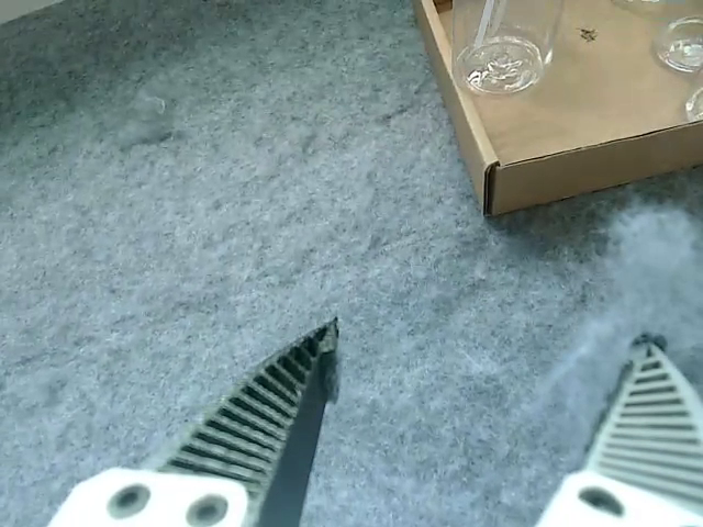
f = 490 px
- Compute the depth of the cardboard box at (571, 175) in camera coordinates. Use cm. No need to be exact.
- approximately 21 centimeters
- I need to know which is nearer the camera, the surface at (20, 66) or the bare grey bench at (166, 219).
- the bare grey bench at (166, 219)
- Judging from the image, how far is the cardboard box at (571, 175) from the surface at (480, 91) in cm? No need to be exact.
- approximately 8 centimeters
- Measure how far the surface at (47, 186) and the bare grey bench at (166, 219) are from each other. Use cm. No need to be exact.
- approximately 9 centimeters
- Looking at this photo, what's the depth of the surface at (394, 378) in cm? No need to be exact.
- approximately 21 centimeters
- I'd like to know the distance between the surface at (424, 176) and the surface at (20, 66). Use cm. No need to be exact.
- approximately 31 centimeters
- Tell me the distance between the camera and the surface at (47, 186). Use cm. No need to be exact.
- approximately 30 centimeters
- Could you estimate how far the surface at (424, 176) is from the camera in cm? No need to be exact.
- approximately 25 centimeters
